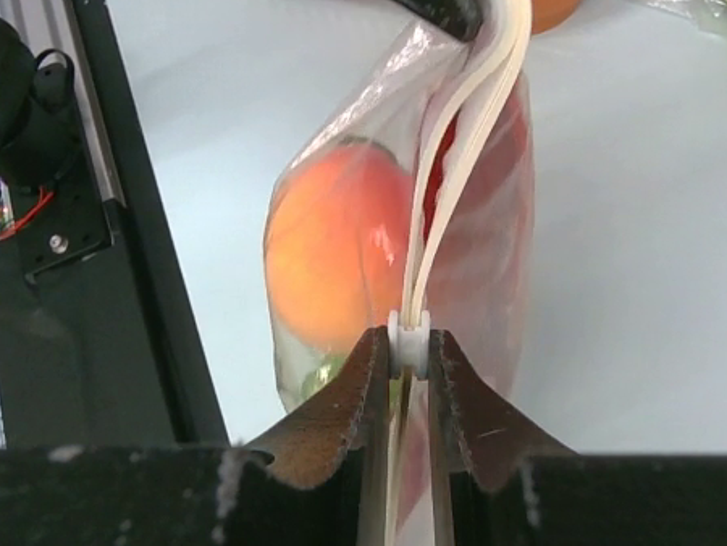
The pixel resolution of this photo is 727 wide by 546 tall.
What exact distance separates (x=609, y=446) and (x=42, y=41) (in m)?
0.59

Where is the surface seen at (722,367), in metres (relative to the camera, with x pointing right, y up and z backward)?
(0.230, -0.060, -0.385)

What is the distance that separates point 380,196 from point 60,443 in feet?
1.20

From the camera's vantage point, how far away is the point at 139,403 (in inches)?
18.11

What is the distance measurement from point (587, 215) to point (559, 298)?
0.215 ft

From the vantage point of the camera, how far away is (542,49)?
1.645ft

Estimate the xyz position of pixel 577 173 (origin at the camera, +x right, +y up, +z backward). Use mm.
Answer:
(157, 73, -455)

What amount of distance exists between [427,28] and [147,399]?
14.06 inches

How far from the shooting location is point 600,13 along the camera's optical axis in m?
0.50

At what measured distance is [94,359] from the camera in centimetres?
48.0

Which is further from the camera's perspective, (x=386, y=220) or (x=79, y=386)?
(x=79, y=386)

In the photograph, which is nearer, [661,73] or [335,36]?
[661,73]

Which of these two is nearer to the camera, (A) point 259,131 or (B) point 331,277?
(B) point 331,277

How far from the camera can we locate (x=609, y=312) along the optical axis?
41.3 centimetres

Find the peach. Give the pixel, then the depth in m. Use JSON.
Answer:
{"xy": [336, 239], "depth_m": 0.215}

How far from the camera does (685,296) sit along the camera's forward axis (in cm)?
40.6

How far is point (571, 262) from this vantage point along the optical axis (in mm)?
431

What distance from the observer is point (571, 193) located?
0.45 meters
